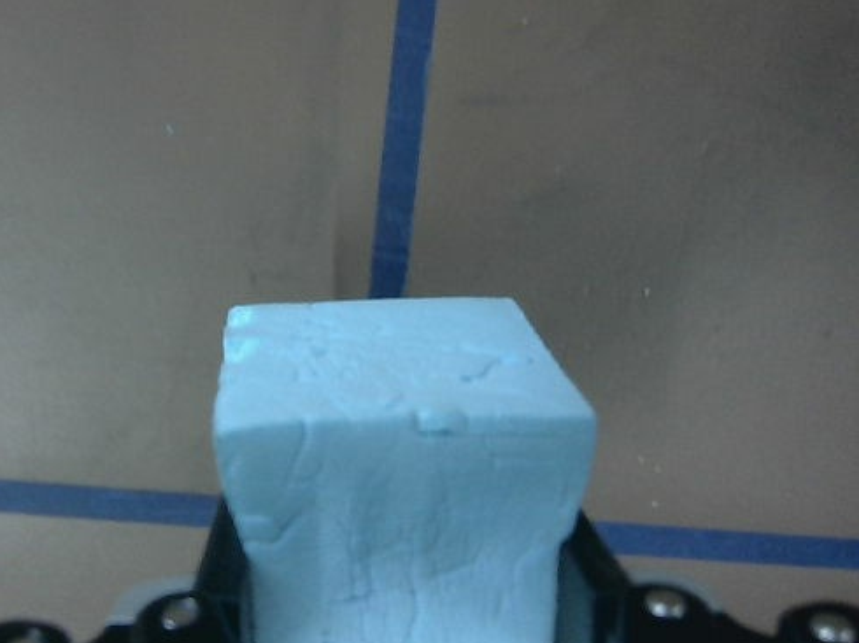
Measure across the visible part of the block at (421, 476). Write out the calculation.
True size ≈ 5.7 cm
Edges: (221, 476), (586, 476)
Size in pixels = 586 - 221 = 365 px
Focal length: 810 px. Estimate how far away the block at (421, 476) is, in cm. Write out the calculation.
Distance = focal length × true size / size in pixels = 810 × 5.7 / 365 = 12.6 cm
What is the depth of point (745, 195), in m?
0.23
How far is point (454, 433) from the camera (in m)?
0.12
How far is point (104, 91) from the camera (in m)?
0.22
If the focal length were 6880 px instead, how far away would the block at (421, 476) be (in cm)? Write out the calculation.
Distance = focal length × true size / size in pixels = 6880 × 5.7 / 365 = 107.4 cm
